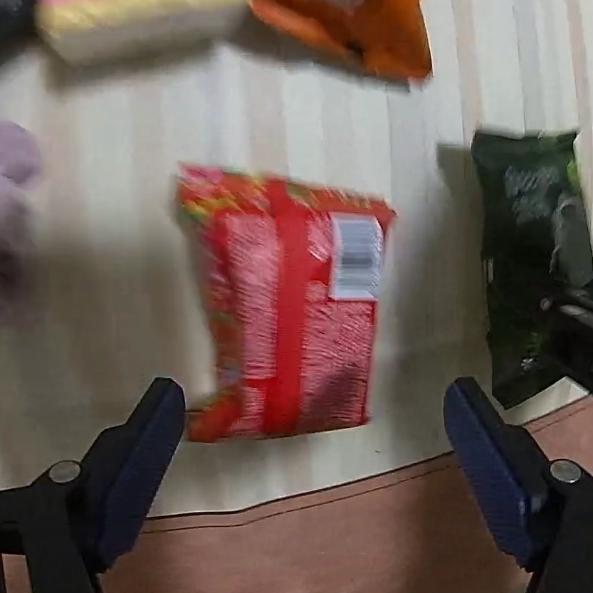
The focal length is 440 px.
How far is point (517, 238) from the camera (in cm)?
18.3
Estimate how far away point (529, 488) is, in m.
0.065
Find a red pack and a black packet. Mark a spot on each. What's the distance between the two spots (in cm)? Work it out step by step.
Red pack: pixel (292, 255), depth: about 16.1 cm
Black packet: pixel (537, 235), depth: about 17.7 cm
Offset across the image: about 10.8 cm
Depth offset = 17.7 - 16.1 = 1.6 cm
Straight-line distance = sqrt(offset across the image^2 + depth offset^2) = sqrt(10.8^2 + 1.6^2) = 10.9 cm
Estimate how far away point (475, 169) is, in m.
0.198
